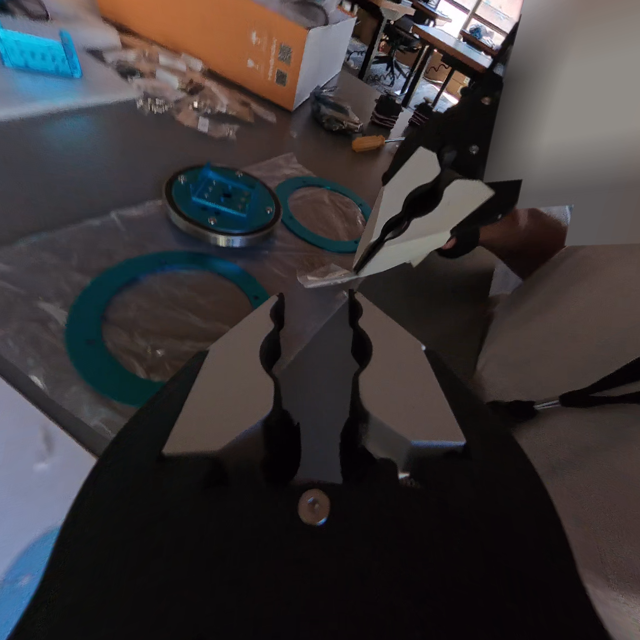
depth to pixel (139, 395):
144 mm
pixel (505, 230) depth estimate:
259 mm
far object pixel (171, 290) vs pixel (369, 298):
Pixel (369, 298)
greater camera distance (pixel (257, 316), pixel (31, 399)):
Pixel (31, 399)
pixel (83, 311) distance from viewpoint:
157 mm
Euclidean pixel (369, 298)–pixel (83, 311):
204 mm
